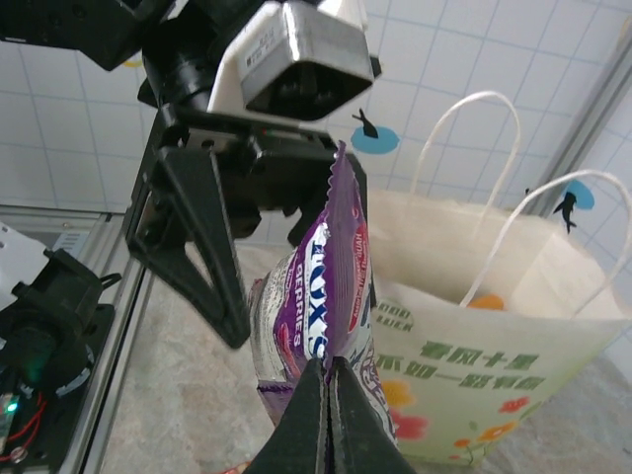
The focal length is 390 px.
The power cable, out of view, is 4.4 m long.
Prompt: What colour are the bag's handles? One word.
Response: White

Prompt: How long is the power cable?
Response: 4.4 m

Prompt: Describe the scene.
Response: A black robotic gripper is near a shiny, crinkled snack packet, with dark pointed fingers reaching in from the bottom edge. Behind it stands a pale bag with white handles, printed with flowers and writing. The wall is white tile with some blue and black decorations.

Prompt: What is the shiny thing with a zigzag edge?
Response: A snack packet

Prompt: What's the as-the-crow-flies distance from pixel (80, 33) to the paper bag located at (474, 365) in mm?
Response: 322

Prompt: What's the spatial distance between pixel (490, 424) and pixel (346, 335) in mm?
Response: 313

